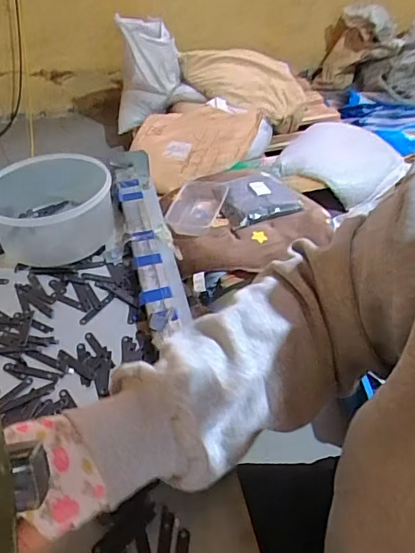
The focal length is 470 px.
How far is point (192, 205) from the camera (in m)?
1.087
